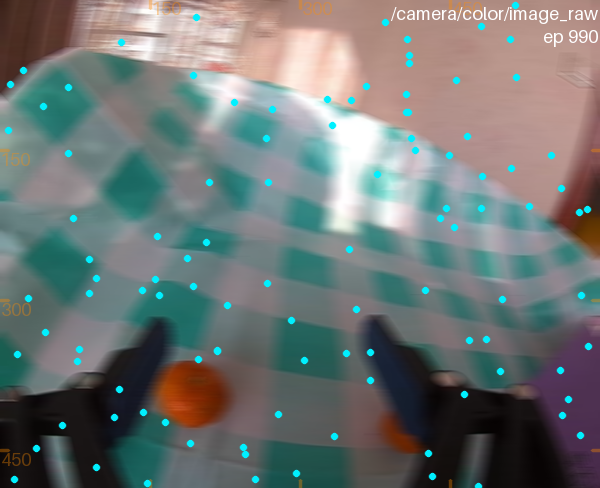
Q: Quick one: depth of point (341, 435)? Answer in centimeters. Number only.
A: 17.0
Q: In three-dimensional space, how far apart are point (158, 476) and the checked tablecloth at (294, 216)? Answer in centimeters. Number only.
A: 34.8
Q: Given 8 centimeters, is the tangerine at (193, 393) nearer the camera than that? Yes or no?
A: No
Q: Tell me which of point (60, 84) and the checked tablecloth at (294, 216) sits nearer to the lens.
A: point (60, 84)
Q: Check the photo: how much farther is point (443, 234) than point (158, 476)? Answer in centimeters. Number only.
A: 37.3
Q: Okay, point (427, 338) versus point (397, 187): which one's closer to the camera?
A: point (427, 338)
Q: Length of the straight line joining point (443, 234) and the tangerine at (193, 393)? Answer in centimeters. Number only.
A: 47.7
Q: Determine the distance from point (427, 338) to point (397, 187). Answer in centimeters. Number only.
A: 28.2
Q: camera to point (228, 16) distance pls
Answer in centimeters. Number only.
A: 87.1
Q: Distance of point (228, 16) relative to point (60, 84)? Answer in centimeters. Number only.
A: 104.1
